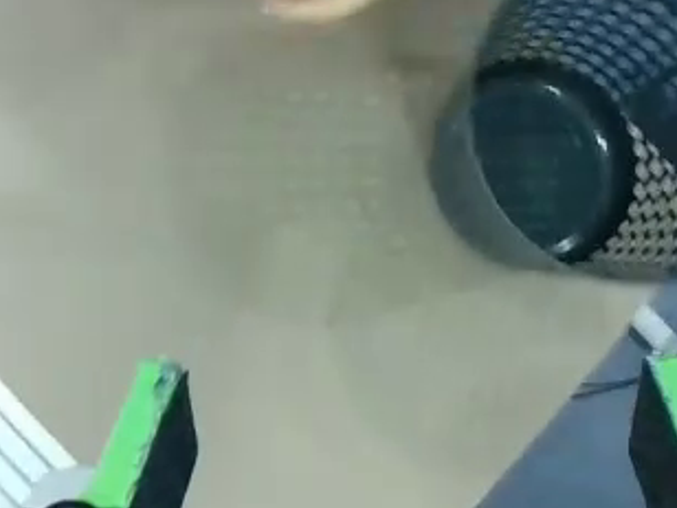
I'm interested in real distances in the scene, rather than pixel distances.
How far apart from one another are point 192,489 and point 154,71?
370 mm

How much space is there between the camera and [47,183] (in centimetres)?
66.7

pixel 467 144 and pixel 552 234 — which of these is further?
pixel 552 234

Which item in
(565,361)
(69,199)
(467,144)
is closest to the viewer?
(467,144)

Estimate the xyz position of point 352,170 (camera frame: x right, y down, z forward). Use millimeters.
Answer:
(13, -75, 709)

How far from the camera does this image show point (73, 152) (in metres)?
0.672

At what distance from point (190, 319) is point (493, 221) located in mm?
274

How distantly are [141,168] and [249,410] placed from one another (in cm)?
23.0

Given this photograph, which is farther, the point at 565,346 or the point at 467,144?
the point at 565,346

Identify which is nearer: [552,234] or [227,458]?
[227,458]

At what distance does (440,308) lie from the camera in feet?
2.337

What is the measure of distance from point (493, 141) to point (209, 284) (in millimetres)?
291

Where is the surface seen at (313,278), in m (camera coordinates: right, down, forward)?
(-0.022, 0.021, 0.697)

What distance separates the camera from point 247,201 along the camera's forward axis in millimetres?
693

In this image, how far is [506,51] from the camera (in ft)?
2.279

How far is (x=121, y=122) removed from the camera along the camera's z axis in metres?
0.680

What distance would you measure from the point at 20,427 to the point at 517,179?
56.4 cm

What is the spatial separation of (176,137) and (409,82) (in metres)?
0.220

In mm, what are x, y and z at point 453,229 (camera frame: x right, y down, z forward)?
(103, -21, 707)

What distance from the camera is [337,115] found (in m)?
0.710

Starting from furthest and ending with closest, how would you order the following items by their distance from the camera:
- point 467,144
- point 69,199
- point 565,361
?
point 565,361 → point 69,199 → point 467,144

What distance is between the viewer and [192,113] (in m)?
0.691

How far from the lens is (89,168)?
0.673 metres
